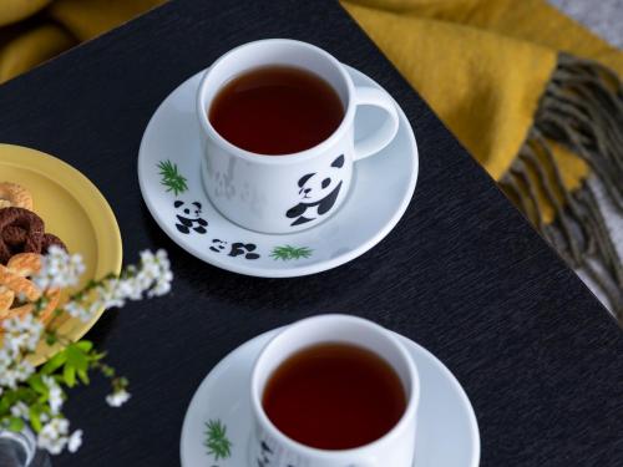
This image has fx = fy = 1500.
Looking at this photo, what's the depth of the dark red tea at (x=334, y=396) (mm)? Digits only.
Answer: 729
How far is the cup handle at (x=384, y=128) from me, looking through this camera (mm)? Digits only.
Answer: 827
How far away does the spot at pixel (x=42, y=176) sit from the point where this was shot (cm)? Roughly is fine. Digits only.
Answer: 84
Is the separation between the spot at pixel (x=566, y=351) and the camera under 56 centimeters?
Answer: Nope.
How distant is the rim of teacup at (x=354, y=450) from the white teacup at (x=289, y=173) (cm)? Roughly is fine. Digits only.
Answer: 17
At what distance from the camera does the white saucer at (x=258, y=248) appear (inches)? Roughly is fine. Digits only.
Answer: 32
